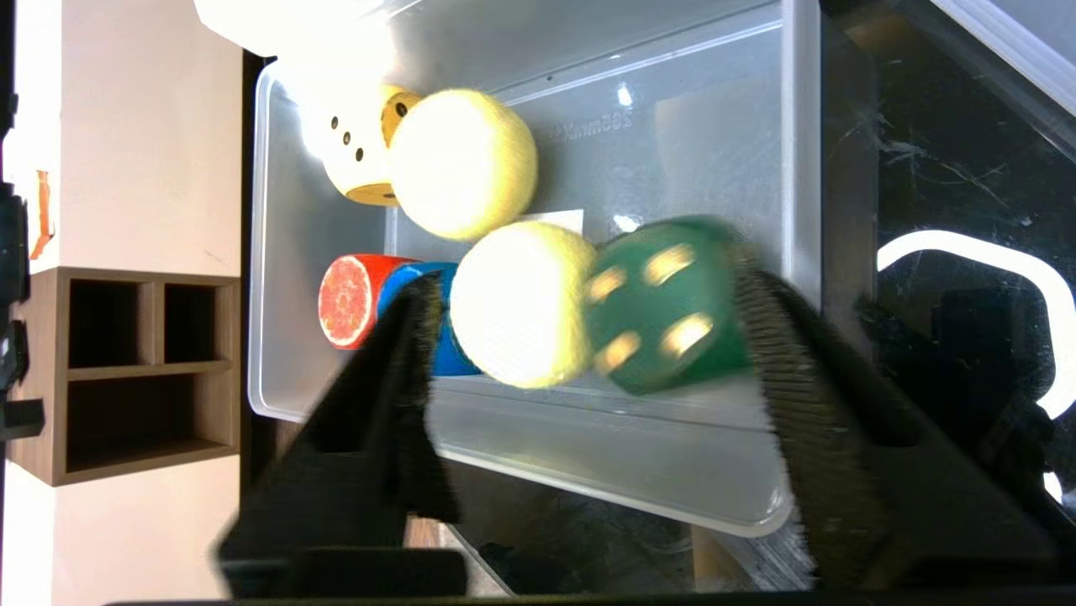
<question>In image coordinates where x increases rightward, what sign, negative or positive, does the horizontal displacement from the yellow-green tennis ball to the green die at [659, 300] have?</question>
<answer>positive</answer>
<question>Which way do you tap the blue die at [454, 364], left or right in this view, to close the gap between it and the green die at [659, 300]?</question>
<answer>right</answer>
